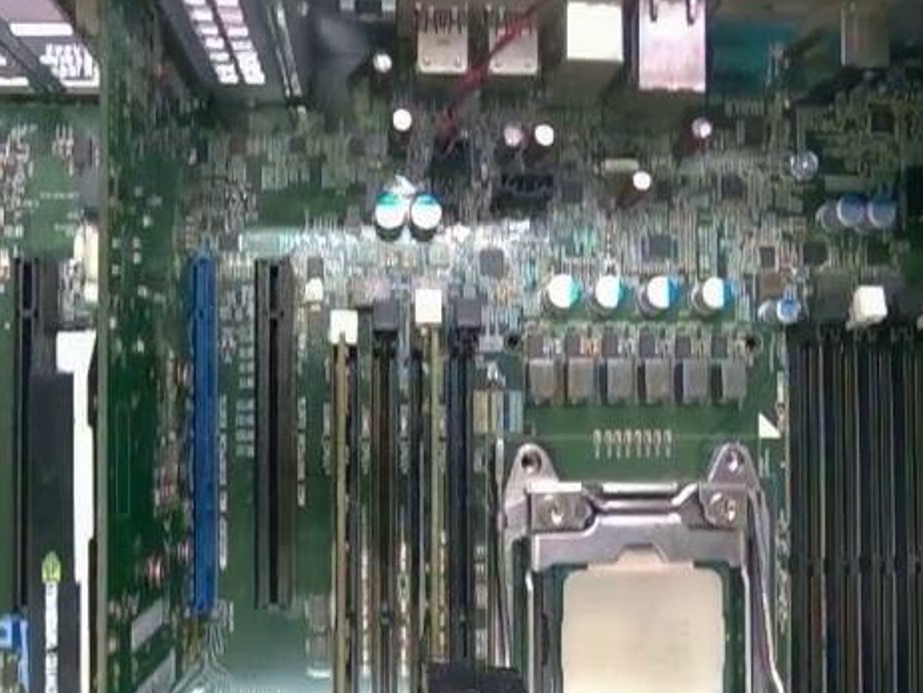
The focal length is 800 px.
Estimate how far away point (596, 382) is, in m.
0.21
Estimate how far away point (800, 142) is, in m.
0.22
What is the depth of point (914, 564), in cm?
21.5
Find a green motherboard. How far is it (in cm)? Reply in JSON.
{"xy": [148, 508], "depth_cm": 16.0}
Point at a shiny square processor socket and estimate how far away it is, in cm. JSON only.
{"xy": [644, 628], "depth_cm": 20.6}
